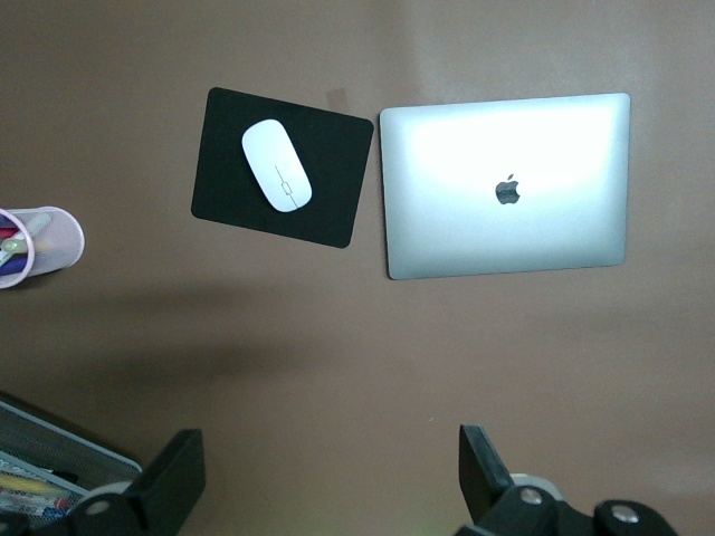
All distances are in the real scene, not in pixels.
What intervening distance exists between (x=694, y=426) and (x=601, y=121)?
1.441ft

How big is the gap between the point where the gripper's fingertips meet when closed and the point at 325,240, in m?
0.406

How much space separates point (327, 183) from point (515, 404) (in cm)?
39.1

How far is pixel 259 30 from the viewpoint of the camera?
0.512m

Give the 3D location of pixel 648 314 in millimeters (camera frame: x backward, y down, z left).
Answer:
(-570, 55, -382)

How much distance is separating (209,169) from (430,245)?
11.56 inches

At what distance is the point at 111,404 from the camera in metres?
0.596

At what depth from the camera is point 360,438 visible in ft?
1.978

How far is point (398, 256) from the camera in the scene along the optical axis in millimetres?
553

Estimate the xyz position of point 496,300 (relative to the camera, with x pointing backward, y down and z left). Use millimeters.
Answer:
(-568, 37, -178)

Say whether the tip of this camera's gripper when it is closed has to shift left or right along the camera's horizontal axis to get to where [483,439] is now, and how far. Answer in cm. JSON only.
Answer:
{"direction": "right", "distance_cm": 4.9}

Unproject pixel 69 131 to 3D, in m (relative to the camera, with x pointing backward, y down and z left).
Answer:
(-0.533, -0.176, 0.362)

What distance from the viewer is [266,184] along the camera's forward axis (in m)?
0.523

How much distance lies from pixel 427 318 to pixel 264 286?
218mm

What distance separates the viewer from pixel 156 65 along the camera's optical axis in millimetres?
519

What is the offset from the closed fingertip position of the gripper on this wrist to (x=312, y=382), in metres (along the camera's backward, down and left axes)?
(-0.425, 0.087, 0.056)

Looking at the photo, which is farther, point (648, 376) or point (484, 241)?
point (648, 376)

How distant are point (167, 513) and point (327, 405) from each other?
487mm

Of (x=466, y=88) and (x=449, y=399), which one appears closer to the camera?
(x=466, y=88)

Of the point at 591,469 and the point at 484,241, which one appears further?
the point at 591,469

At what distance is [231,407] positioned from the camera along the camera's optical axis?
596mm

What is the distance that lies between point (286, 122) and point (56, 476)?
51.7 centimetres

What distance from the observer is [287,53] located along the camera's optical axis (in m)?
0.517

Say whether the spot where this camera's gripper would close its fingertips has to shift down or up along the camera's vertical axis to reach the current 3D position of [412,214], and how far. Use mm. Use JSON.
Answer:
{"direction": "up", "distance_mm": 135}

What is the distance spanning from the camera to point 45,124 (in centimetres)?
53.1
